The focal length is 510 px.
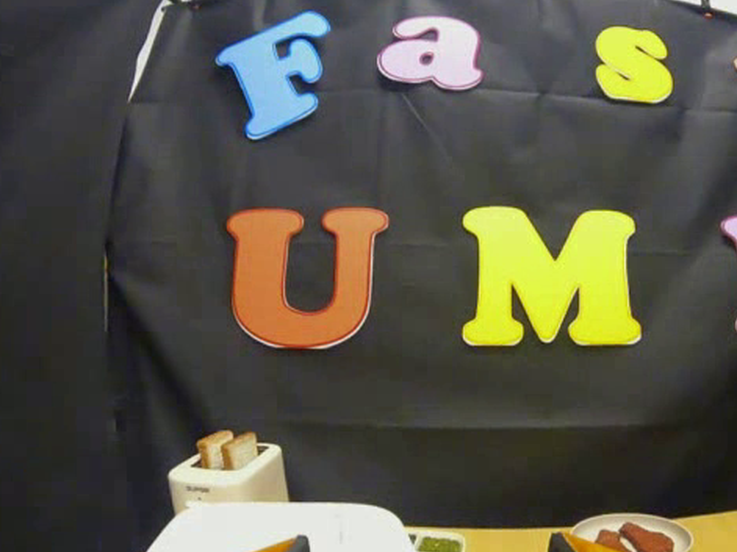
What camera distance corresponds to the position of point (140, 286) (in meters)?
0.909

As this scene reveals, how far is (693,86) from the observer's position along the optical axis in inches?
32.66

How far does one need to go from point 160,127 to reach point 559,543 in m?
1.089

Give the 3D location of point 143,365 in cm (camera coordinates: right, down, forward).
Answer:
(-45.2, 18.5, 90.8)

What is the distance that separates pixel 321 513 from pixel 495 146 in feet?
2.520

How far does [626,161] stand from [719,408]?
0.571 m

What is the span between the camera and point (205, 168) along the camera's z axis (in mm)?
963

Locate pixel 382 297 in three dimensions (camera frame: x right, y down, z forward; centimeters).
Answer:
(2.4, 4.3, 87.6)

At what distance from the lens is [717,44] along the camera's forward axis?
0.826 m

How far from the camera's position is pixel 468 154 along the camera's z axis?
90.7 cm

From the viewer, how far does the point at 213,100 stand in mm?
997

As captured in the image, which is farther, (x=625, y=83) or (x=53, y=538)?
(x=625, y=83)

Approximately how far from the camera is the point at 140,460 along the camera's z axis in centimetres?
87.3

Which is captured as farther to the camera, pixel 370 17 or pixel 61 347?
pixel 370 17

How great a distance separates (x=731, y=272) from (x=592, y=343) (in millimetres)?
323

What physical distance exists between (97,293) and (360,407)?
56.5 centimetres

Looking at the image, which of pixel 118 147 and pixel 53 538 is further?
pixel 118 147

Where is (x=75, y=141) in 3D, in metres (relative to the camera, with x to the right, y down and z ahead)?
(-0.583, -0.310, 0.832)

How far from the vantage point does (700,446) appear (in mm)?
731

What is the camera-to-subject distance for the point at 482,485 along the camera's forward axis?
2.587 feet

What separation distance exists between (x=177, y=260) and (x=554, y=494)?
33.77 inches
